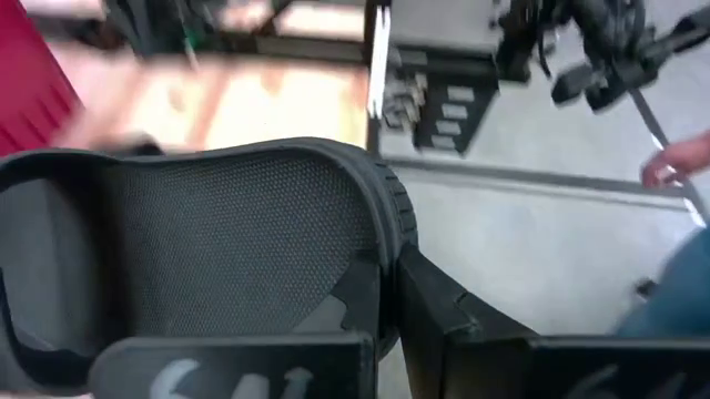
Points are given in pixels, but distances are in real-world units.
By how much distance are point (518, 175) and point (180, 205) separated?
1796 millimetres

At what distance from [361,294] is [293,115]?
1.757ft

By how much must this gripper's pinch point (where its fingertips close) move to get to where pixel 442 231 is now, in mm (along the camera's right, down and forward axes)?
(345, 96, 1407)

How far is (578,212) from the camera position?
162.6 cm

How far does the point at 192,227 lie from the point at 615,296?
5.533 feet

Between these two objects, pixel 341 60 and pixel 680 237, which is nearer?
pixel 341 60

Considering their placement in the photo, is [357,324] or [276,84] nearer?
[357,324]

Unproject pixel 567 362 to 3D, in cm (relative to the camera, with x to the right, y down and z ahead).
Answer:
(2.1, 1.6, 3.5)

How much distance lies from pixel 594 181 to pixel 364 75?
1.60m

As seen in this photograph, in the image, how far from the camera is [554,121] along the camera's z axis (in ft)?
6.54

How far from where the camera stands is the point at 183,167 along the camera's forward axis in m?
0.16

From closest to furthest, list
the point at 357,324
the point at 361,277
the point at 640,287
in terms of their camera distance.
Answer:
the point at 357,324, the point at 361,277, the point at 640,287

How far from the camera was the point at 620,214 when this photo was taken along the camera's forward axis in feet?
5.37

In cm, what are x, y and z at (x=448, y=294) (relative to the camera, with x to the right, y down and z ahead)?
(1.9, 1.9, 7.3)

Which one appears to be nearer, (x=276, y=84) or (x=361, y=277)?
(x=361, y=277)

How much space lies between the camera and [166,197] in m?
0.17

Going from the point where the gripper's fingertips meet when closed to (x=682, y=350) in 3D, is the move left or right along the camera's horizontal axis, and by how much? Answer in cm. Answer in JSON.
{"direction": "right", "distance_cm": 2.2}

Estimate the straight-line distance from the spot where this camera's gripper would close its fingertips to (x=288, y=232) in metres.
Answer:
0.05

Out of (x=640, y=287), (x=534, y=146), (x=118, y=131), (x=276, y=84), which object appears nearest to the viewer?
(x=118, y=131)

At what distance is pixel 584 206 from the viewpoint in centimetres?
164.6

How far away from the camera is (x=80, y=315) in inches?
6.98

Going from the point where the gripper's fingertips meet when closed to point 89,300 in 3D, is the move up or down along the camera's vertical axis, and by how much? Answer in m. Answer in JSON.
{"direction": "down", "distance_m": 0.030}

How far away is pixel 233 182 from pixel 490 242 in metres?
1.49

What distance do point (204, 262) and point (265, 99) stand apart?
480 millimetres

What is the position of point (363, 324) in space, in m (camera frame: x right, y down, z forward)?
(0.001, 0.021, 0.062)

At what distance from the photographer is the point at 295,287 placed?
0.480 feet

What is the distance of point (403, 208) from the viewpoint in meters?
0.12
